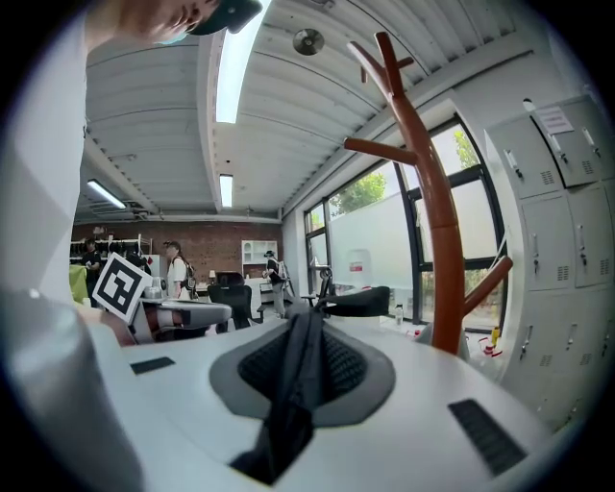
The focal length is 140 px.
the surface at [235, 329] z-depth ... 1.37 m
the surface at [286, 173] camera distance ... 2.57 m
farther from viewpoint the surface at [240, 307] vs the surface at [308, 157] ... the surface at [308, 157]
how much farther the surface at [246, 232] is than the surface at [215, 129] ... 2.67 m
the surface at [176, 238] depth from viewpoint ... 3.10 m
